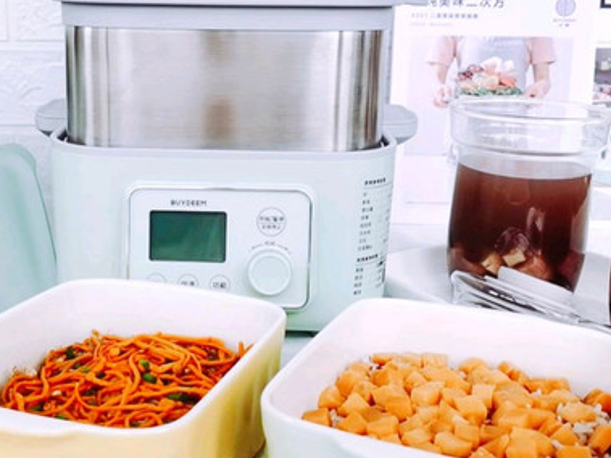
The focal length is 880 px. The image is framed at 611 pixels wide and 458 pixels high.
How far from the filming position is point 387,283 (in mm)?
789

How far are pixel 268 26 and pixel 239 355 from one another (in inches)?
9.1

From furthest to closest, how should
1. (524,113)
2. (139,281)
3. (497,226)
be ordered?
(524,113), (497,226), (139,281)

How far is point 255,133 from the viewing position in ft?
2.11

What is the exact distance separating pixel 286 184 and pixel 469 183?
174 mm

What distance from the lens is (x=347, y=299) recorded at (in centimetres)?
68

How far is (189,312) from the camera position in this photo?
58 centimetres

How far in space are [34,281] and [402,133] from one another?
33cm

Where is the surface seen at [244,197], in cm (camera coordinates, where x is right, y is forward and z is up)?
(-5, 64, 2)

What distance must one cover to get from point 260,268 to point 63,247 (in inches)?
6.0

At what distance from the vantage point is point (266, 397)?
16.9 inches

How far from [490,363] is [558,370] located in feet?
0.13

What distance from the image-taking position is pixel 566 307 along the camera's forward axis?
0.69 m

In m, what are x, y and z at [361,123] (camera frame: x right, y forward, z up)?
(0.04, 0.66, 0.08)

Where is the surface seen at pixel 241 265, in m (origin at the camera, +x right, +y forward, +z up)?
(-0.05, 0.65, -0.03)

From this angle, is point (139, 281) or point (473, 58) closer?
point (139, 281)

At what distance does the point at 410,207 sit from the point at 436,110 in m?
0.11

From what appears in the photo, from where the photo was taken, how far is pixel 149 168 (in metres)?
0.63

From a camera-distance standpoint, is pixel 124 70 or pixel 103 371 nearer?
pixel 103 371

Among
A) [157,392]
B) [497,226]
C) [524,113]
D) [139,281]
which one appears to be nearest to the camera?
[157,392]

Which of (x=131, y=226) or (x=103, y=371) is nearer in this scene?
(x=103, y=371)

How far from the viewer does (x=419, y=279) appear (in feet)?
2.61

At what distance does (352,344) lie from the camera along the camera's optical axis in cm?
55
